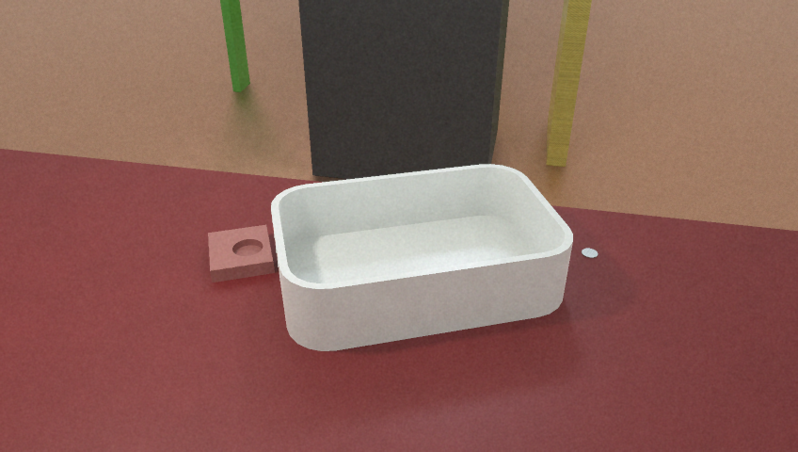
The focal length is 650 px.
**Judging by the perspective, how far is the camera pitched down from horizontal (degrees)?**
approx. 33 deg

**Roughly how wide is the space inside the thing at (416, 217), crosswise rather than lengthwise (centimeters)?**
approx. 17.8 cm

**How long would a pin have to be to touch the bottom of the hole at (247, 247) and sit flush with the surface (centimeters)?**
approx. 0.9 cm

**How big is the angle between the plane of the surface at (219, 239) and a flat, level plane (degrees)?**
approx. 0 deg

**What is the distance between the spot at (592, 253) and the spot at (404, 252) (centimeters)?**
approx. 21.7 cm

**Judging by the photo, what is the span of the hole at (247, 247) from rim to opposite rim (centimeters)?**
approx. 3.4 cm

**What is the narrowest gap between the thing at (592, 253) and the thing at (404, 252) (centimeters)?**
approx. 5.0 cm

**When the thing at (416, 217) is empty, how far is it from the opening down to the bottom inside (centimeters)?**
approx. 6.7 cm

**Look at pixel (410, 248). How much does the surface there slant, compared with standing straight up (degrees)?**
approx. 90 deg

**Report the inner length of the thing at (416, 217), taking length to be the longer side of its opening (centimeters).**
approx. 27.7 cm

